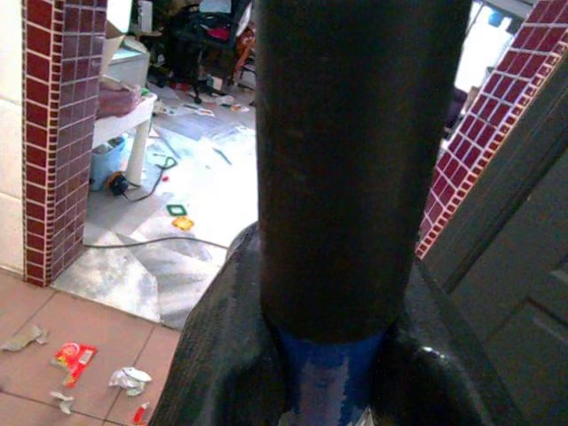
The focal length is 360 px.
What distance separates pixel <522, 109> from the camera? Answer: 0.671 m
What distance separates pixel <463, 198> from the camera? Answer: 0.758 m
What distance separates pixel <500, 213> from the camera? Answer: 0.741 m
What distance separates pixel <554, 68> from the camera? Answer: 0.626 m
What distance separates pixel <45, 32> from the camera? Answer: 0.653 m
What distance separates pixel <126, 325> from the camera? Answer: 0.939 m
